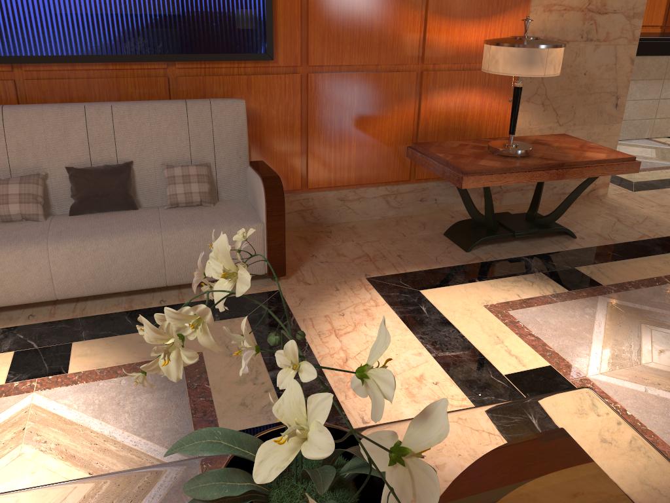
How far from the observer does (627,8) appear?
14.0 ft

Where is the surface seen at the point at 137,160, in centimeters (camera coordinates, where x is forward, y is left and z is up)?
(317, 108, 37)

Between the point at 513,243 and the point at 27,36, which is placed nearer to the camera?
the point at 27,36

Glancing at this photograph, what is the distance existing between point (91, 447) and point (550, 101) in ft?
12.4

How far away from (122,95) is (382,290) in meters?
1.85

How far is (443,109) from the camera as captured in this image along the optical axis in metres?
4.02

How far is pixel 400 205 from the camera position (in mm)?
4236

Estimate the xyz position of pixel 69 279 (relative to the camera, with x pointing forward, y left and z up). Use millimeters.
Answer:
(2842, 1304, -250)

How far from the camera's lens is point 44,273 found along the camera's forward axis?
2794 millimetres

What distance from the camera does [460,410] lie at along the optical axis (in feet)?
5.00

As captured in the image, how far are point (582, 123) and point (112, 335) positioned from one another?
146 inches

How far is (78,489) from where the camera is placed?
1255mm

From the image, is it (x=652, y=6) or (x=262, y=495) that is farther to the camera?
(x=652, y=6)

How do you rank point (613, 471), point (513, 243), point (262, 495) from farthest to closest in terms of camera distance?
1. point (513, 243)
2. point (613, 471)
3. point (262, 495)

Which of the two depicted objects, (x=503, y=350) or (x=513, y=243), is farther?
(x=513, y=243)

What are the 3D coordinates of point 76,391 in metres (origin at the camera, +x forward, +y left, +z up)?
(2.33, 1.04, -0.65)

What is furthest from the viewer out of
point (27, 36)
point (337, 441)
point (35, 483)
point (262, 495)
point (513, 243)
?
point (513, 243)

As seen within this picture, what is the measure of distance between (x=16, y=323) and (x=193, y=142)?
128 cm

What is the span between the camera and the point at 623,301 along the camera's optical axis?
10.2 feet

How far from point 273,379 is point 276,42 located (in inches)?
80.7

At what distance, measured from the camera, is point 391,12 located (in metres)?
3.65

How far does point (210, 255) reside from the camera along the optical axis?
1034mm

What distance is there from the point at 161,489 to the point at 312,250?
245 centimetres
